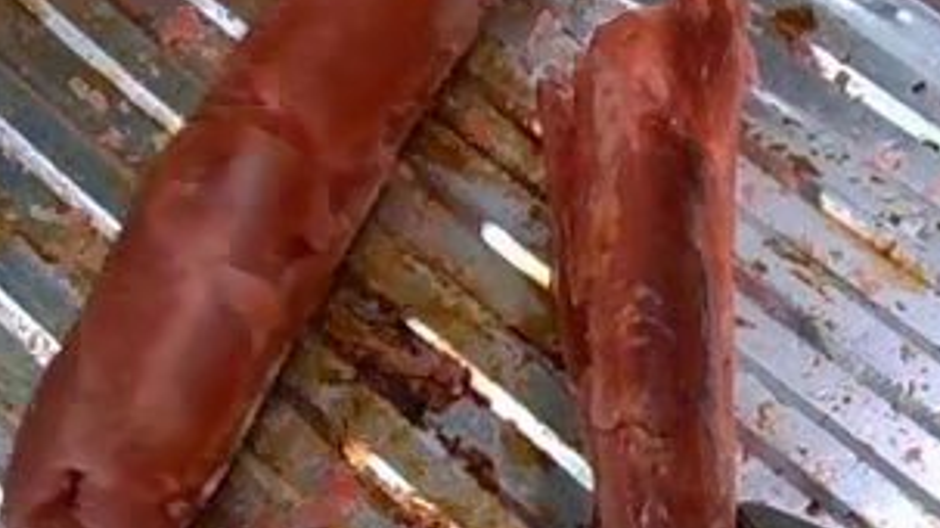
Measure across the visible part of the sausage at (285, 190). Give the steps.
Real span ≈ 1.8 cm
Endpoints: (182, 131), (355, 230)
Span in the image = √((355 - 182)² + (230 - 131)²) = 199 px
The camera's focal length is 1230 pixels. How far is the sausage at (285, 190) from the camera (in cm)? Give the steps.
Distance = focal length · real span / span in the image = 1230 · 1.8 / 199 = 11.1 cm
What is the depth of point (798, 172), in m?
0.136
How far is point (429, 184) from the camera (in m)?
0.129
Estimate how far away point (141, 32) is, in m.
0.137
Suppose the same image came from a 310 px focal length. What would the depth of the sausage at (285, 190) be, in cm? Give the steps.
Distance = focal length · real span / span in the image = 310 · 1.8 / 199 = 2.8 cm
